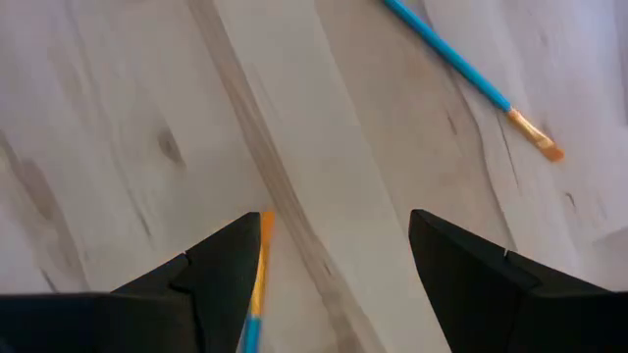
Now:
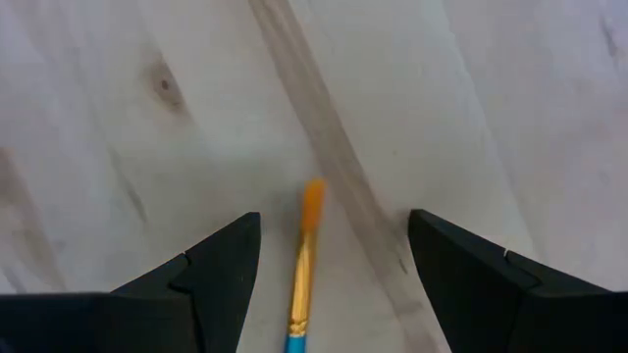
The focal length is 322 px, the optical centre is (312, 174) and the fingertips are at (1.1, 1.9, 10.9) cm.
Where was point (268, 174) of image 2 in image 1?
[237, 205]
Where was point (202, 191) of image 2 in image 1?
[192, 216]
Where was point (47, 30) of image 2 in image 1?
[83, 104]
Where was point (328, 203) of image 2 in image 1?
[277, 227]
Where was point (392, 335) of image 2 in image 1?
[321, 319]
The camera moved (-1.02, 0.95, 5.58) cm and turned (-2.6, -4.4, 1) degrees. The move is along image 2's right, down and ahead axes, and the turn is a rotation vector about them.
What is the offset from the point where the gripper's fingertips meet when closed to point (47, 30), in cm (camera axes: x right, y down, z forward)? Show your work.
Same point in image 1: (83, 104)
Lens distortion: small
Corrected for the turn = (83, 104) rotated by (2.6, 4.4, -1) degrees = (115, 96)
Shift in x = 115 - 47 = 68 px
Pixels from centre = 115 - 312 = -197 px
Depth = (focal length * move right - pixels from centre * move ahead) / shift = (322 * (-1.02) - (-197) * 5.58) / 68 = (-328.44 - (-1099.26)) / 68 = 770.82 / 68 = 11.3 cm
Right of the camera = (x - centre x) * depth / focal length = (47 - 312) * 11.3 / 322 = -9.3 cm
Down from the camera = (y - centre y) * depth / focal length = (30 - 174) * 11.3 / 322 = -5.1 cm
Offset = (right, down, depth) - fingertips = (-9.3, -5.1, 11.3) - (1.1, 1.9, 10.9) = (-10.4, -7.0, 0.4) cm
Between the fingers? no
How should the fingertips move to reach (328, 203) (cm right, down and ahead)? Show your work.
Same point in image 1: (277, 227)
Lens distortion: small
Corrected for the turn = (277, 227) rotated by (2.6, 4.4, -1) degrees = (303, 212)
Shift in x = 303 - 328 = -25 px
Pixels from centre = 303 - 312 = -9 px
Depth = (focal length * move right - pixels from centre * move ahead) / shift = (322 * (-1.02) - (-9) * 5.58) / (-25) = (-328.44 - (-50.22)) / (-25) = -278.22 / (-25) = 11.1 cm
Right of the camera = (x - centre x) * depth / focal length = (328 - 312) * 11.1 / 322 = 0.6 cm
Down from the camera = (y - centre y) * depth / focal length = (203 - 174) * 11.1 / 322 = 1.0 cm
Offset = (right, down, depth) - fingertips = (0.6, 1.0, 11.1) - (1.1, 1.9, 10.9) = (-0.5, -0.9, 0.2) cm
Between the fingers? yes
